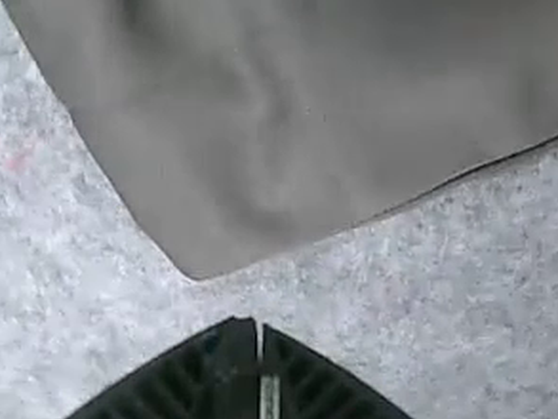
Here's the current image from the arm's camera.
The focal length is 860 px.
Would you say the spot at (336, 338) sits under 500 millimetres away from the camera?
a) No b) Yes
b) Yes
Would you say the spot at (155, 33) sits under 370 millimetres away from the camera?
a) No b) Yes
b) Yes
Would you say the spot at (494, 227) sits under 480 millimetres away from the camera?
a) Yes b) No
a) Yes
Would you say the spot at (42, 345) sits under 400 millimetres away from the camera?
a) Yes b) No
a) Yes
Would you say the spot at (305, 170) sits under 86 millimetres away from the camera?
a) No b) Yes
a) No
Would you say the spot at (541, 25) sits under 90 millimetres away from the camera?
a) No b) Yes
a) No
